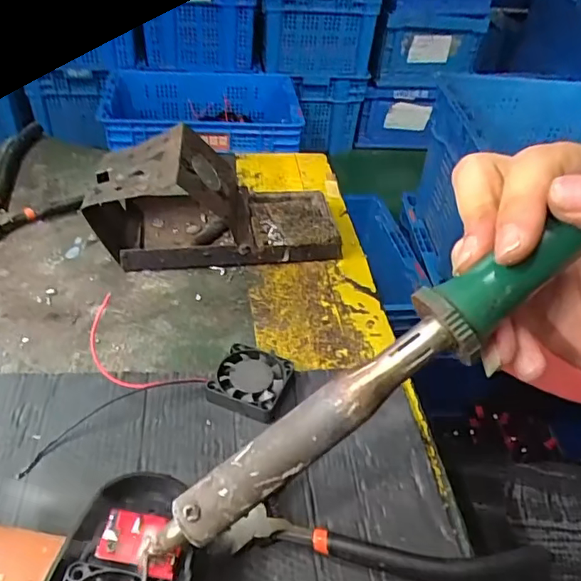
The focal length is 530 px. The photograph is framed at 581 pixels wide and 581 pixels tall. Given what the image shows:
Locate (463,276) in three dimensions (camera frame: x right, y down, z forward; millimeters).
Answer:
(67, -5, 205)

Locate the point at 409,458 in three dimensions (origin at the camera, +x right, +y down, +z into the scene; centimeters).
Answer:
(6.2, 8.8, 27.8)

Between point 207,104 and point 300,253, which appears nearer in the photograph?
point 300,253

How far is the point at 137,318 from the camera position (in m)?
0.346

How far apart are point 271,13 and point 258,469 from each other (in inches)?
67.01

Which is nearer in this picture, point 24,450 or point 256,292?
point 24,450

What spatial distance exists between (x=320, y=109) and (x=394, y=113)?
298 mm

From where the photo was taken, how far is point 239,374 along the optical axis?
302 mm

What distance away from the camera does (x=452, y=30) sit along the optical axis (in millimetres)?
1723

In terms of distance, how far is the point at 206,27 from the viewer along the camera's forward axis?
64.81 inches

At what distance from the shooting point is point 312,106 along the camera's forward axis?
182.7 cm

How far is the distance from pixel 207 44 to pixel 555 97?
3.443 ft

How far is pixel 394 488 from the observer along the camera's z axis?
265 millimetres

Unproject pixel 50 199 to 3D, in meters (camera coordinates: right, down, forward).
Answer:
(-0.197, -0.075, 0.437)

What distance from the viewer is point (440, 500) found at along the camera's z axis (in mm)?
265

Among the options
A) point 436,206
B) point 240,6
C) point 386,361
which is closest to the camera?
point 386,361

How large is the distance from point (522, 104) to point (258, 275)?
3.235ft

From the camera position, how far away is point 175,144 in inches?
13.78

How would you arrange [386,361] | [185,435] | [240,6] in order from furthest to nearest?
[240,6], [185,435], [386,361]

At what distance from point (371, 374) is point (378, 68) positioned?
180.2cm

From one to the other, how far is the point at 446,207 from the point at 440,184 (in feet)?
0.171

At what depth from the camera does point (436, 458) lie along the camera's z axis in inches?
11.22
